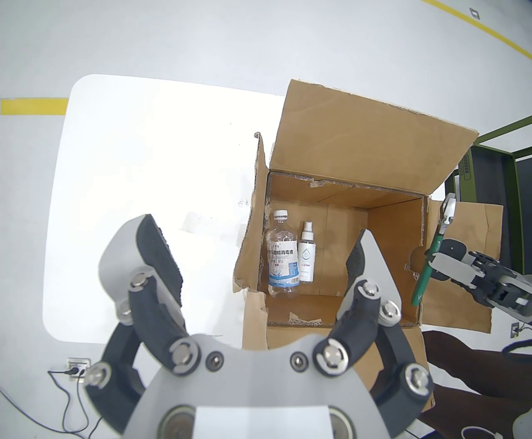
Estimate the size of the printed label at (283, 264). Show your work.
Real span ≈ 9.0 cm
Edges: (282, 241), (284, 287)
Span in pixels = √((284 - 282)² + (287 - 241)²) = 46 px
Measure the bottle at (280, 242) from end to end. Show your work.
Real span ≈ 17.5 cm
Edges: (279, 210), (284, 295)
Span in pixels = √((284 - 279)² + (295 - 210)²) = 85 px
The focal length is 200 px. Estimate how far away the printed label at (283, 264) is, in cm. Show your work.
Depth = focal length × real span / span in pixels = 200 × 9.0 / 46 = 39.1 cm
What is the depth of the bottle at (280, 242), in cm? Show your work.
Depth = focal length × real span / span in pixels = 200 × 17.5 / 85 = 41.2 cm
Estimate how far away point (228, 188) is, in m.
0.457
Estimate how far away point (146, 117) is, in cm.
43.7
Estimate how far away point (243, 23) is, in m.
1.158
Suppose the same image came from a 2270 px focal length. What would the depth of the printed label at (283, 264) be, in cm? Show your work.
Depth = focal length × real span / span in pixels = 2270 × 9.0 / 46 = 444.1 cm
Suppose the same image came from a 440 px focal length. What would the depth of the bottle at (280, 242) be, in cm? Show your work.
Depth = focal length × real span / span in pixels = 440 × 17.5 / 85 = 90.6 cm
